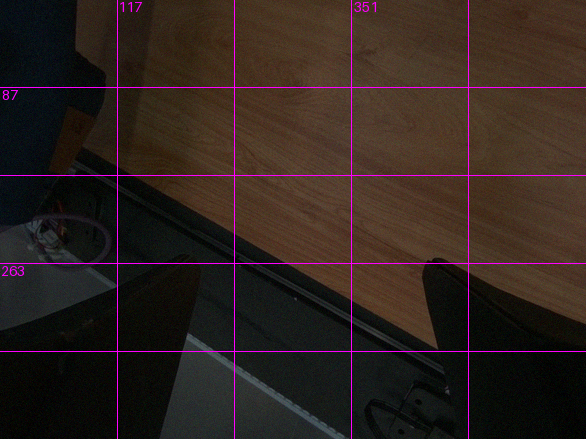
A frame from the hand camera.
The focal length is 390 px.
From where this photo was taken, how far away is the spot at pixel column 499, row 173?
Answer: 0.286 m.
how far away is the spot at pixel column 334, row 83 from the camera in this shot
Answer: 0.328 m.
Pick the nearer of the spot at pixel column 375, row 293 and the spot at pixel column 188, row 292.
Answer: The spot at pixel column 188, row 292.
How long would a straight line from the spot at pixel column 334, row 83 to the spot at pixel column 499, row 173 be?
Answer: 0.150 m.
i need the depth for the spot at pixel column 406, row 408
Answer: 0.362 m.
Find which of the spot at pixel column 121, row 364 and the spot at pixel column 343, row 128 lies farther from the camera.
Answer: The spot at pixel column 343, row 128.
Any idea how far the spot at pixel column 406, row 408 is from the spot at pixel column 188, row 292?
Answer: 0.303 m.
